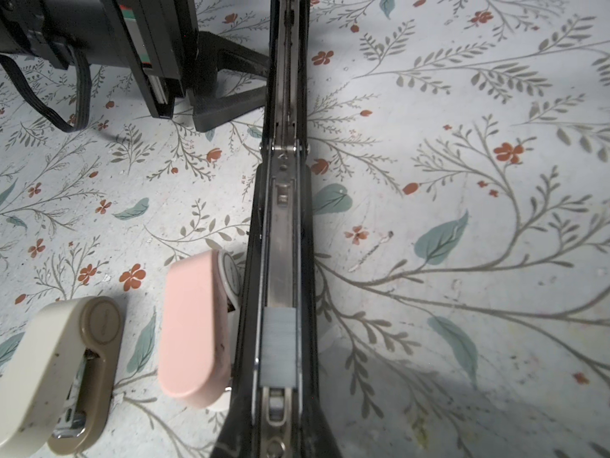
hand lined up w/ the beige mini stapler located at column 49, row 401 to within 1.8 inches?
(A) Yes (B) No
B
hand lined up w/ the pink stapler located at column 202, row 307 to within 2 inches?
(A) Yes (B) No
A
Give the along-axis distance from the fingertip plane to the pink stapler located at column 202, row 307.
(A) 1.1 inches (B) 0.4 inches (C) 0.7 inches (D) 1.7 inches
A
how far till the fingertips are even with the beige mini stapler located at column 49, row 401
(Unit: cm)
1.7 centimeters
